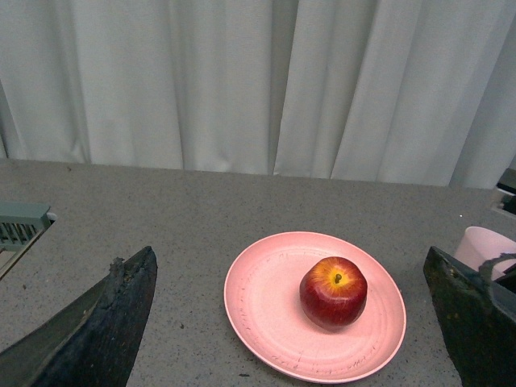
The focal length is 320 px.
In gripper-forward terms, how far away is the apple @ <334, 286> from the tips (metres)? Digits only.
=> 0.18
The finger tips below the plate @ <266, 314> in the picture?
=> no
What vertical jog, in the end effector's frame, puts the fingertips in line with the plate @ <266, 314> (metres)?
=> 0.26 down
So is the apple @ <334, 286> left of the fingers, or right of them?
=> right
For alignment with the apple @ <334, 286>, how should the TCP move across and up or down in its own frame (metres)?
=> 0.08 right, 0.20 down
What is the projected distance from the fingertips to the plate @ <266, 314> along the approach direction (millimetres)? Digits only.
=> 198
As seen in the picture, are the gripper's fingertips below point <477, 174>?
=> yes
